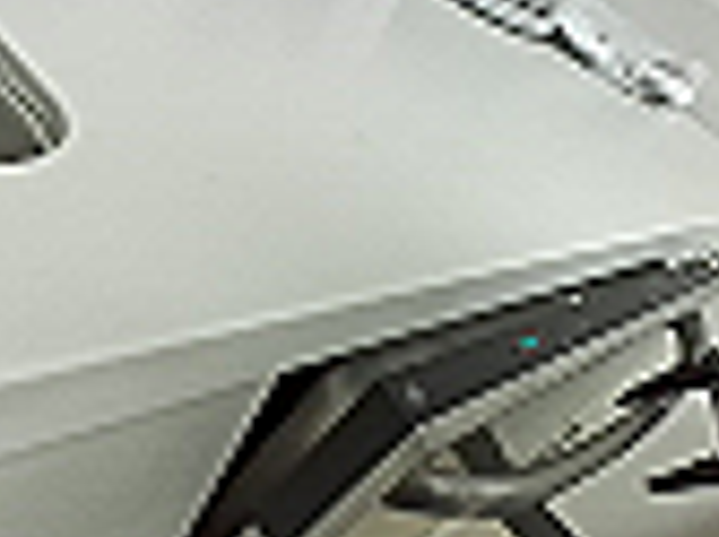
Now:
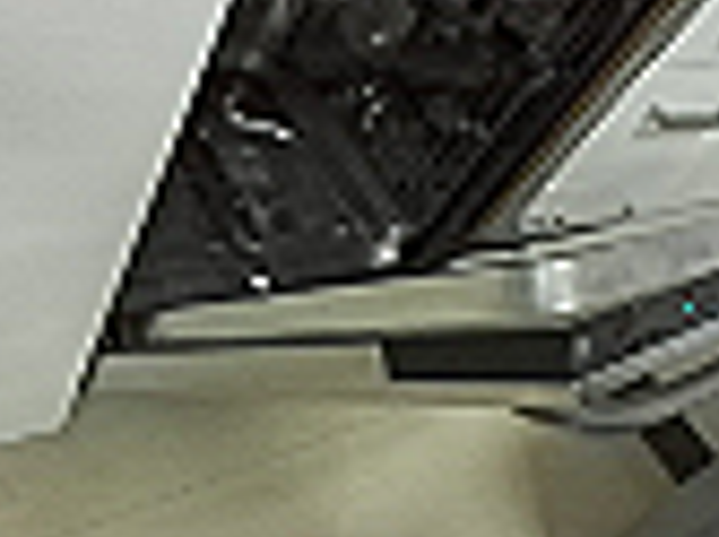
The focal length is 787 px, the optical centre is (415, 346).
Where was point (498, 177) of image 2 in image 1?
hidden
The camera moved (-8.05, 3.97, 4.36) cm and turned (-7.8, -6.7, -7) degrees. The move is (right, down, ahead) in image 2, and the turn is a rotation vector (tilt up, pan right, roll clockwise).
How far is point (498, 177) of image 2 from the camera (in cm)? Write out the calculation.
In image 1: hidden, so can't triangulate
Estimated depth ≈ 108.0 cm
